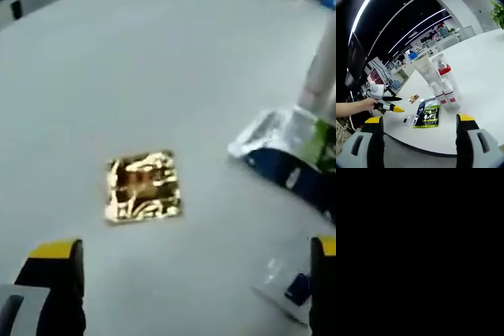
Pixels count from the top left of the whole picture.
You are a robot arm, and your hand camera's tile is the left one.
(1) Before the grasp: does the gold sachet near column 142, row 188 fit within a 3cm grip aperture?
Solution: no
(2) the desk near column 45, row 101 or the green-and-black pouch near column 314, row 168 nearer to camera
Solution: the green-and-black pouch
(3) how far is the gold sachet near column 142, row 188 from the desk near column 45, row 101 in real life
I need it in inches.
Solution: 7.7in
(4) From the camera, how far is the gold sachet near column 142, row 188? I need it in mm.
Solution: 179mm
